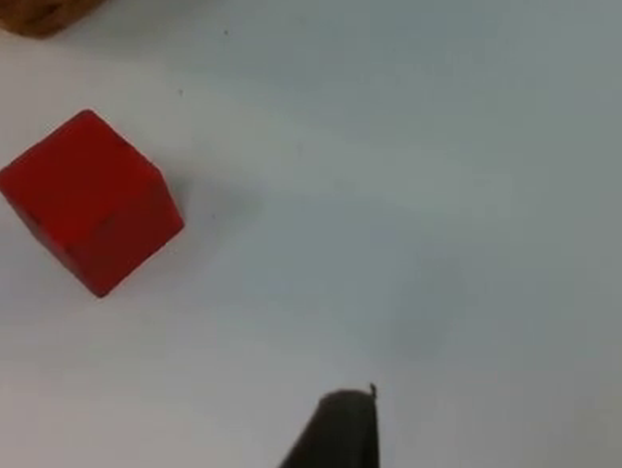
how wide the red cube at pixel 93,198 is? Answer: The breadth of the red cube at pixel 93,198 is about 6.5 centimetres.
